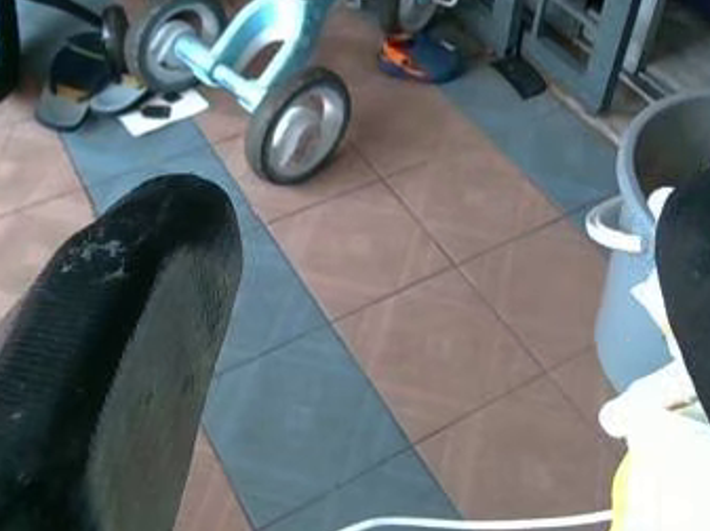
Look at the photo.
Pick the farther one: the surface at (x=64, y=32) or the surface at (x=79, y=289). the surface at (x=64, y=32)
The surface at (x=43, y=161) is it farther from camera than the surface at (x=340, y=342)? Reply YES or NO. YES
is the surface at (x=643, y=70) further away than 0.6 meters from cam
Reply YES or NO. YES
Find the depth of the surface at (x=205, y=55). 1.25 meters
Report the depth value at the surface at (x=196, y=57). 1.25 meters
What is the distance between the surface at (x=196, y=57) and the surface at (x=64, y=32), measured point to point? 0.31 meters
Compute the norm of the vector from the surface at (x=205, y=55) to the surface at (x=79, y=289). 1.23 meters
